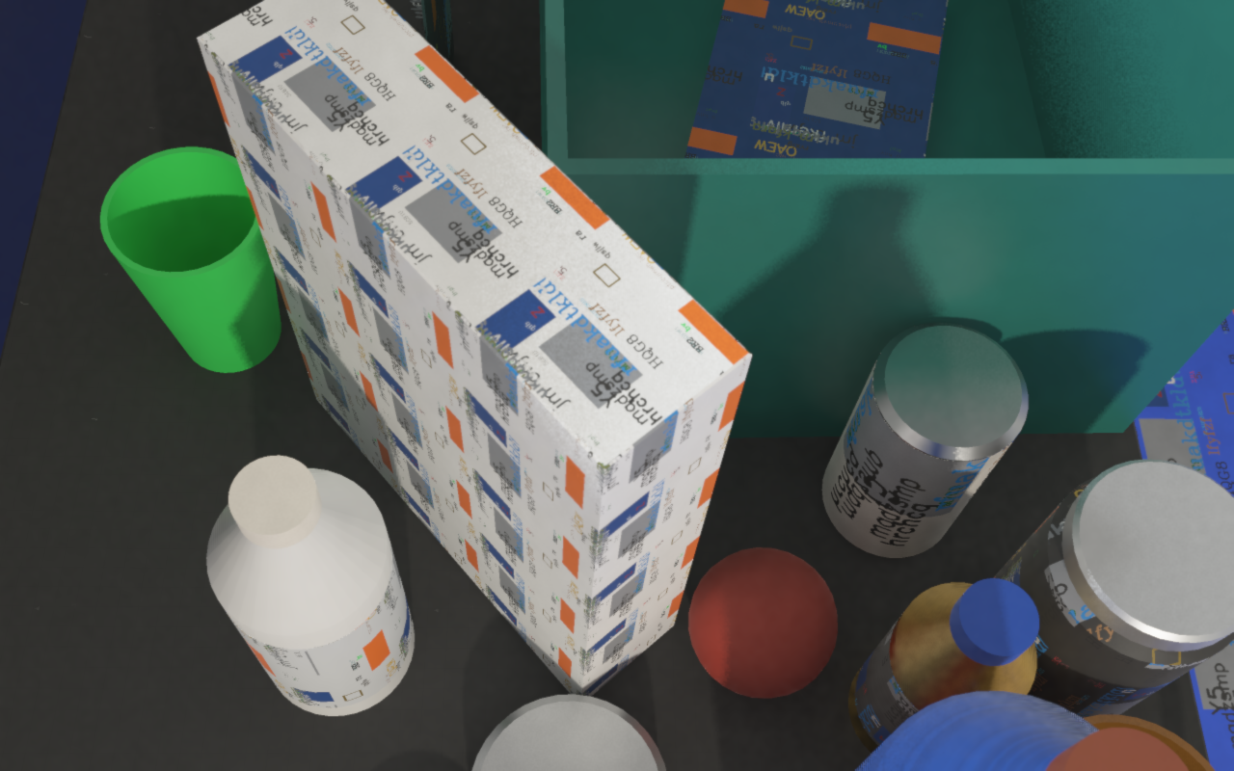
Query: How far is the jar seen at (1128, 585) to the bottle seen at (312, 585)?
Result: Approx. 0.299 m.
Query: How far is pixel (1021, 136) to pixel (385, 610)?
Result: Approx. 0.474 m.
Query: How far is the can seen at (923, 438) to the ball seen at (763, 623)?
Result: Approx. 0.103 m.
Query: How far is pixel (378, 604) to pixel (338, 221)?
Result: Approx. 0.160 m.
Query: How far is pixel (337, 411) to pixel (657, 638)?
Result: Approx. 0.189 m.
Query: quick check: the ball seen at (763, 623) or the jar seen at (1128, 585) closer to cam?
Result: The jar.
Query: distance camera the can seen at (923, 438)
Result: Approx. 0.535 m.
